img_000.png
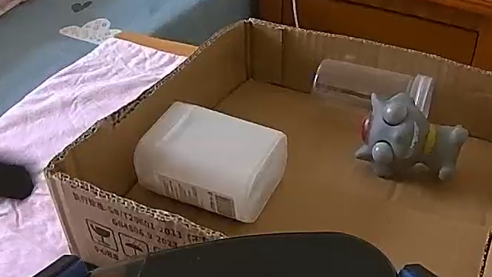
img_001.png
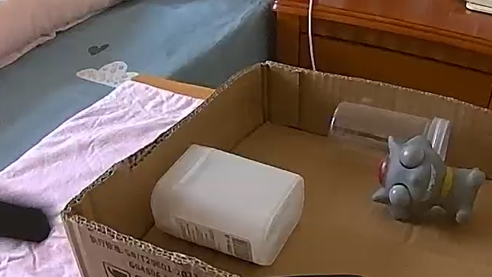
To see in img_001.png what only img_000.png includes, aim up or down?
down
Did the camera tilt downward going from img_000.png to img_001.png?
no
